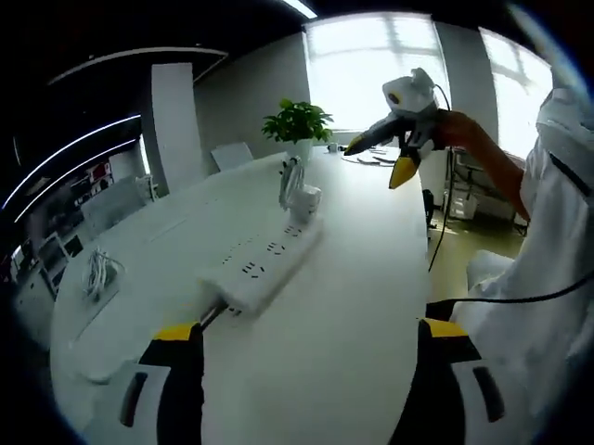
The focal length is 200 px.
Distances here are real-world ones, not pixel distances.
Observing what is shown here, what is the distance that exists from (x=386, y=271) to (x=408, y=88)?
0.857ft

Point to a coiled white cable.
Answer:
[96, 270]

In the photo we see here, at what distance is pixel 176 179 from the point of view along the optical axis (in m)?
2.33

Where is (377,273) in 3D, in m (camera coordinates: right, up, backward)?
(0.087, -0.048, -0.224)

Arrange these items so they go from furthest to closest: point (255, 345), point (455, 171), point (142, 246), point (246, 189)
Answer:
point (455, 171)
point (246, 189)
point (142, 246)
point (255, 345)

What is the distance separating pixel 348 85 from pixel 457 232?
2101mm

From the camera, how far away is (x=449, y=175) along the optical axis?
1.76 metres

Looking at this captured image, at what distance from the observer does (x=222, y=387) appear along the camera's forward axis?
118 mm

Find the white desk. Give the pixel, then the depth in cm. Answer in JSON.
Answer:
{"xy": [353, 306], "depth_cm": 18.8}

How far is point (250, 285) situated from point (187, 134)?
10.125 feet

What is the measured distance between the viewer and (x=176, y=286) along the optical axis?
23.9 cm

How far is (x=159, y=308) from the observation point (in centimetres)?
20.1

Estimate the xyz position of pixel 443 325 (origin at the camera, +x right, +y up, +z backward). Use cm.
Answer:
(7.5, -5.0, -7.9)

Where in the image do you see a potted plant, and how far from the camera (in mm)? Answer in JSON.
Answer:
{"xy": [298, 122], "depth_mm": 878}

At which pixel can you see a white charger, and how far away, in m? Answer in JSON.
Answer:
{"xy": [303, 197], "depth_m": 0.280}

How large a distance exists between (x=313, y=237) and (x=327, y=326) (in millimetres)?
150

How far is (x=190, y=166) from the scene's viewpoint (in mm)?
2478

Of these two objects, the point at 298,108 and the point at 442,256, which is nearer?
the point at 298,108

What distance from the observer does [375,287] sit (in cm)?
20.5

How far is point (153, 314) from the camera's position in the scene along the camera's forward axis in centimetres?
19.0

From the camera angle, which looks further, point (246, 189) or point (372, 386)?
point (246, 189)

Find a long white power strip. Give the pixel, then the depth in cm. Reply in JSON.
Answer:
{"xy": [263, 263], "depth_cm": 23.0}
